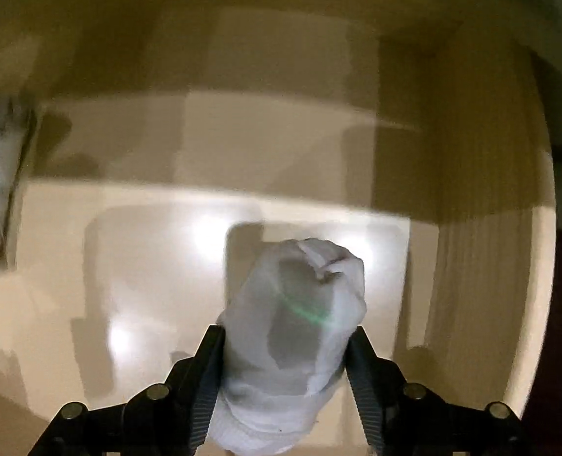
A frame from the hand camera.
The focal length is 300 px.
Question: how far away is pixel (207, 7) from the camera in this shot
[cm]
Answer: 16.0

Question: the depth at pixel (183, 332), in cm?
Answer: 15.1

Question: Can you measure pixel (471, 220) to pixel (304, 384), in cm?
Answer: 11.0

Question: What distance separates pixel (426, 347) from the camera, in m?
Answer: 0.152

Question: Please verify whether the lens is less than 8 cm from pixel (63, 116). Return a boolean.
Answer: False

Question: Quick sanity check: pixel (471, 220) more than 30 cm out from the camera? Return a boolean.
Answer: False

